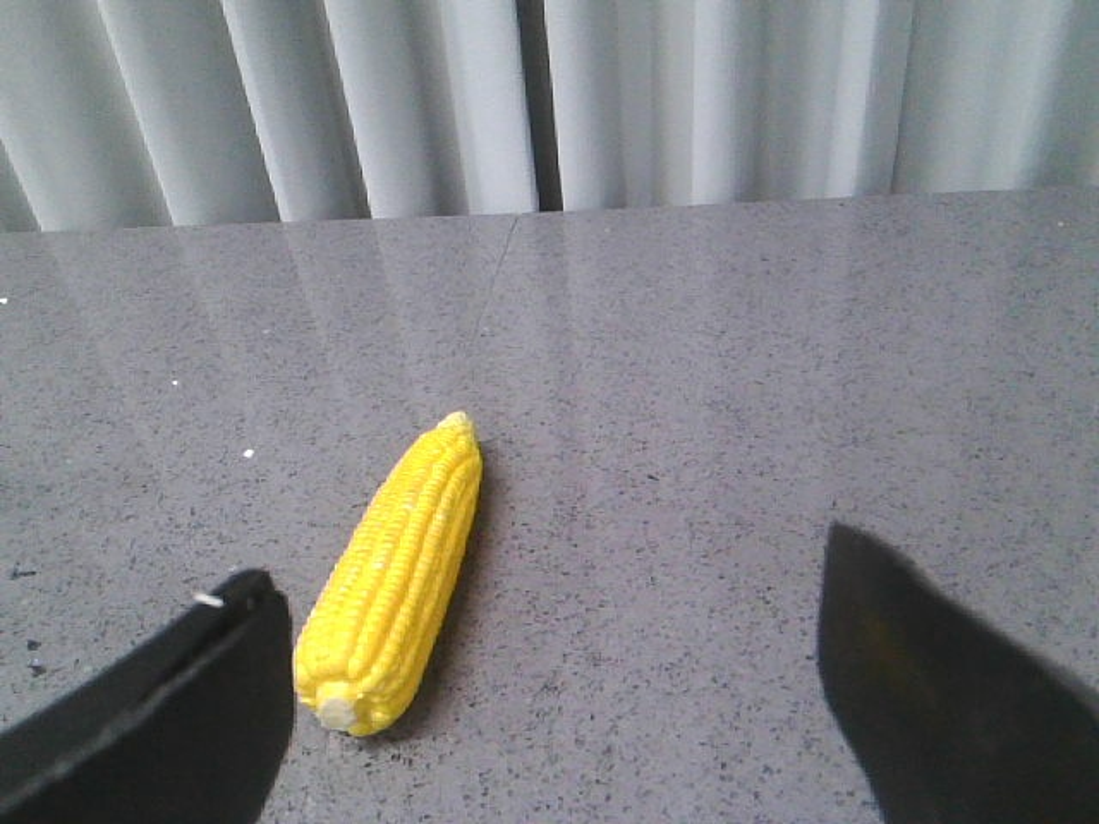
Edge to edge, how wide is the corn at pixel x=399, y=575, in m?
About 0.049 meters across.
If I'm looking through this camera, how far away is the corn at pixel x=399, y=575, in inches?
I'd estimate 13.1 inches.
